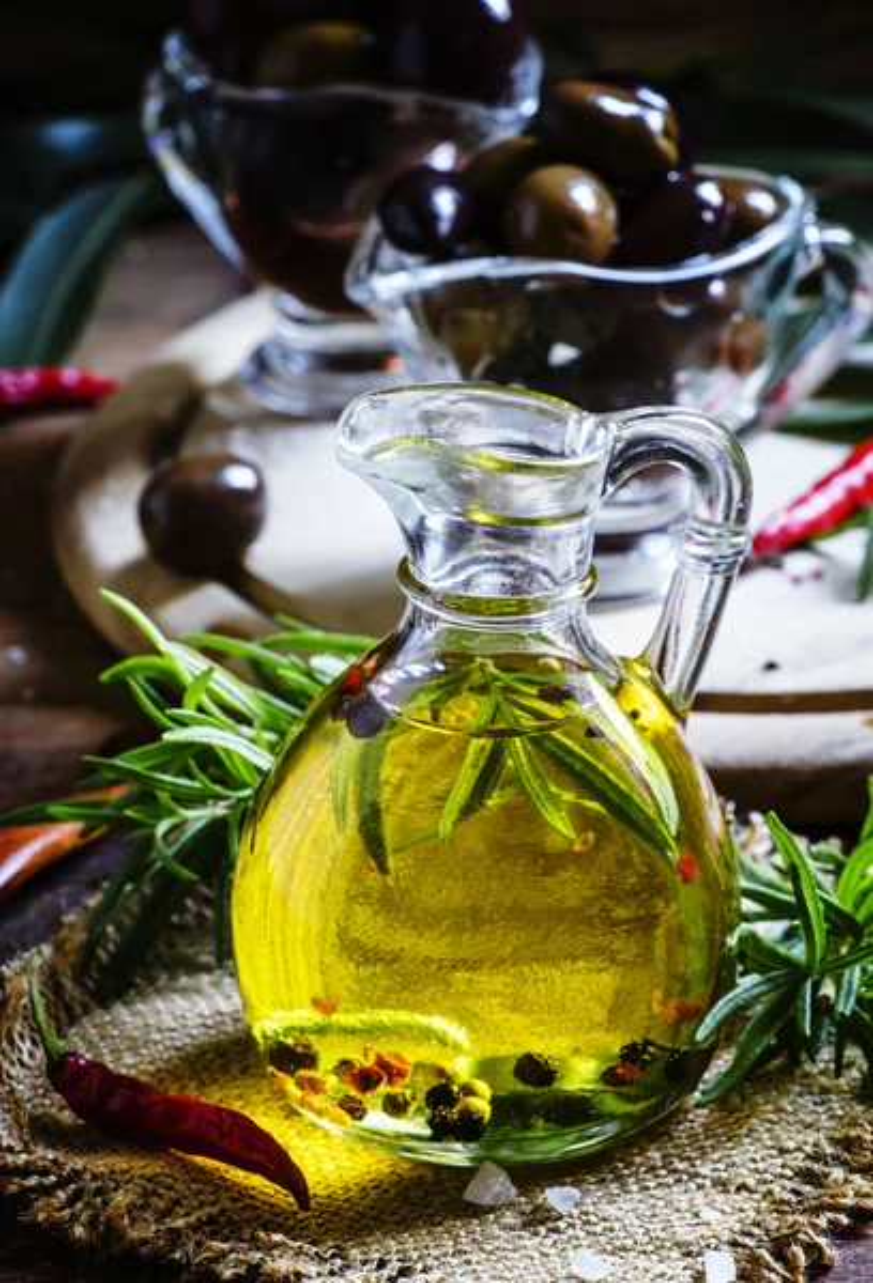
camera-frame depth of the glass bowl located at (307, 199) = 59.9 centimetres
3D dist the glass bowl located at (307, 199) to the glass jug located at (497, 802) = 24.5 centimetres
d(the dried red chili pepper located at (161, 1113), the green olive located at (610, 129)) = 20.7 centimetres
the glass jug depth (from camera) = 38.3 centimetres
